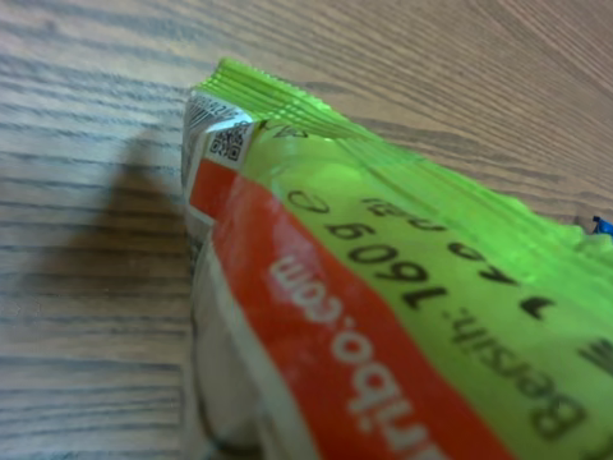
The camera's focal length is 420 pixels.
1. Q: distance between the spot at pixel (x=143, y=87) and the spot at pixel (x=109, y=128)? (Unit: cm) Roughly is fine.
The spot at pixel (x=143, y=87) and the spot at pixel (x=109, y=128) are 2 cm apart.
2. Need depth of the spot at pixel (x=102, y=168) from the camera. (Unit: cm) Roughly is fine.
The range from the camera to the spot at pixel (x=102, y=168) is 14 cm.
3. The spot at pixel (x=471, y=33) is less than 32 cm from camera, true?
Yes.
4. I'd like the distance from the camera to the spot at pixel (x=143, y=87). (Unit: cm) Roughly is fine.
The spot at pixel (x=143, y=87) appears at a camera distance of 15 cm.
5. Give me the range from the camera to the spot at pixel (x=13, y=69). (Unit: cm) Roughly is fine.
The distance from the camera to the spot at pixel (x=13, y=69) is 13 cm.
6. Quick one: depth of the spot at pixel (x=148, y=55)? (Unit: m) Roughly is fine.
The range from the camera to the spot at pixel (x=148, y=55) is 0.15 m.
